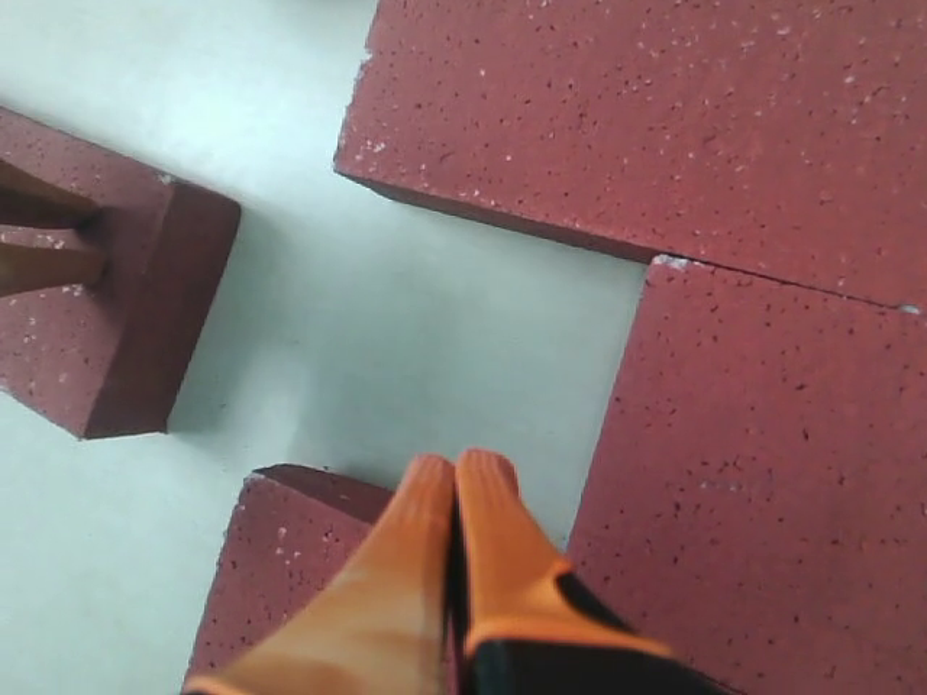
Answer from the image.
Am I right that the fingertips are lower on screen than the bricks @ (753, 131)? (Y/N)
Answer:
Y.
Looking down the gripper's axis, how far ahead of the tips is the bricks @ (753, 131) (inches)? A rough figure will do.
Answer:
Roughly 5 inches.
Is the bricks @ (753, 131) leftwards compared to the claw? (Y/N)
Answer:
N
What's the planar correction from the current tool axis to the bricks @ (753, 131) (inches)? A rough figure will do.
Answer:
Right 4 inches, up 2 inches.
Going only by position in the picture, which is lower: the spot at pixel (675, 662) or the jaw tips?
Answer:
The spot at pixel (675, 662).
